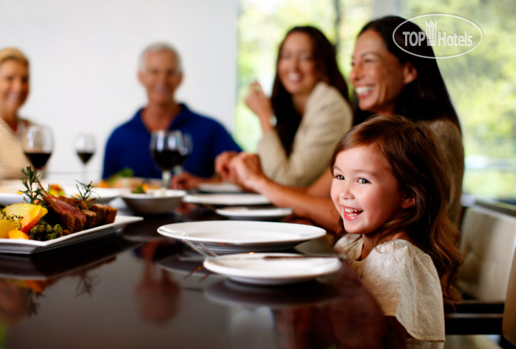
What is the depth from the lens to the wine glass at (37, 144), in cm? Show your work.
Edges: (38, 124), (38, 170)
True size parallel to the image plane: about 14.9 cm
Size in pixels = 170 - 124 = 46 px
Focal length: about 480 px
Distance from the camera = focal length * true size / size in pixels = 480 * 14.9 / 46 = 155.5 cm
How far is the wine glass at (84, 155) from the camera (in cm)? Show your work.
Edges: (85, 133), (85, 182)
True size parallel to the image plane: about 21.6 cm
Size in pixels = 182 - 133 = 49 px
Distance from the camera = focal length * true size / size in pixels = 480 * 21.6 / 49 = 211.6 cm
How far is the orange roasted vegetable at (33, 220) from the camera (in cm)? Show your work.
Edges: (42, 206), (20, 230)
True size parallel to the image plane: about 5.0 cm
Size in pixels = sqrt((42 - 20)^2 + (230 - 206)^2) = 33 px
Distance from the camera = focal length * true size / size in pixels = 480 * 5.0 / 33 = 72.7 cm
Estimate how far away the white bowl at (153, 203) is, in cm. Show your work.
Edges: (120, 195), (185, 195)
True size parallel to the image plane: about 17.9 cm
Size in pixels = 185 - 120 = 65 px
Distance from the camera = focal length * true size / size in pixels = 480 * 17.9 / 65 = 132.2 cm
